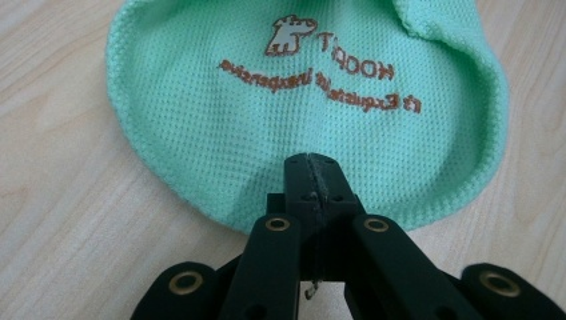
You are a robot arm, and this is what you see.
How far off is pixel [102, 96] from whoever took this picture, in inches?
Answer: 4.6 inches
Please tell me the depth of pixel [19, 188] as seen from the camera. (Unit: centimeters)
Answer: 10.3 centimeters
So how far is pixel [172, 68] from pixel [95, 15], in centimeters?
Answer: 6.2 centimeters
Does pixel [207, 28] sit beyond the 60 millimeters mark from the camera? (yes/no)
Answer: yes
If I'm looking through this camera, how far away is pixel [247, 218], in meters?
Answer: 0.089 meters
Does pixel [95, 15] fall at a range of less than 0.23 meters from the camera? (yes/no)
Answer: yes
